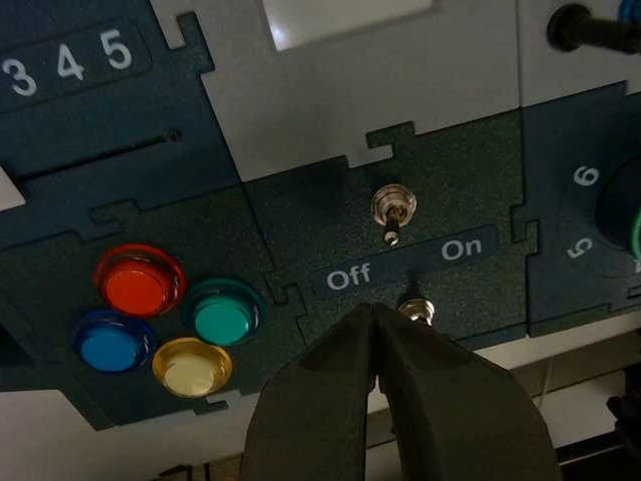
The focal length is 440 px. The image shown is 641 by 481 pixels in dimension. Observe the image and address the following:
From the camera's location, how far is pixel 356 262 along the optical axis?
17.1 cm

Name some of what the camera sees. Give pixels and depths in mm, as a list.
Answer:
- top switch [392,212]: 155 mm

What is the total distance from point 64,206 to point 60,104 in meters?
0.035

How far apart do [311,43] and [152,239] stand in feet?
0.292

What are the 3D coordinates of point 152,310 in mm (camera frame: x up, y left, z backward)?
(-26, 63, -167)

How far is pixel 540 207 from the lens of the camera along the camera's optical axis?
16.3 cm

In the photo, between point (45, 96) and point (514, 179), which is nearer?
point (45, 96)

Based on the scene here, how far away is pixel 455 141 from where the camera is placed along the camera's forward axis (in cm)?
14.9

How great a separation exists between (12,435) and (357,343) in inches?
13.71

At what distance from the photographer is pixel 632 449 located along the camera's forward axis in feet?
1.153

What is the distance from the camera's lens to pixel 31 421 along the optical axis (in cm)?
32.5

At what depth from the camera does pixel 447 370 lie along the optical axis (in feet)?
0.289

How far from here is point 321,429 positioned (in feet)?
0.231

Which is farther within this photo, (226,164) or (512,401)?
(226,164)

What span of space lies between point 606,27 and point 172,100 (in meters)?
0.126

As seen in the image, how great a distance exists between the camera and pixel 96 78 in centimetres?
13.4

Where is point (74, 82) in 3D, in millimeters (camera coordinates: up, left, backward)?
(48, 74, -134)

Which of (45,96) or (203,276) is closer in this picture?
(45,96)
